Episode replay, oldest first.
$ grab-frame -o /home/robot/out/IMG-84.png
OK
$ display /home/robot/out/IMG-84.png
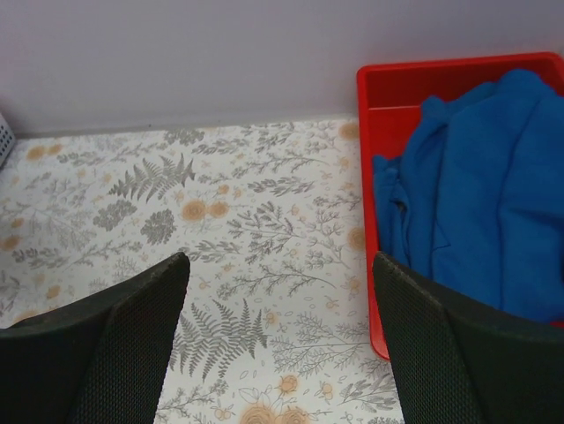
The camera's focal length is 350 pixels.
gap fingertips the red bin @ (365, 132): 37.3 centimetres.
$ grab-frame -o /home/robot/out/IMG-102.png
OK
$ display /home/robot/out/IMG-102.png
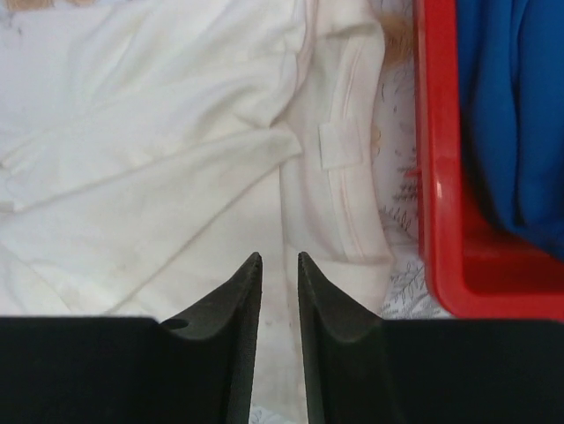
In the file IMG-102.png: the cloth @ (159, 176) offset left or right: Left 8.6 centimetres.
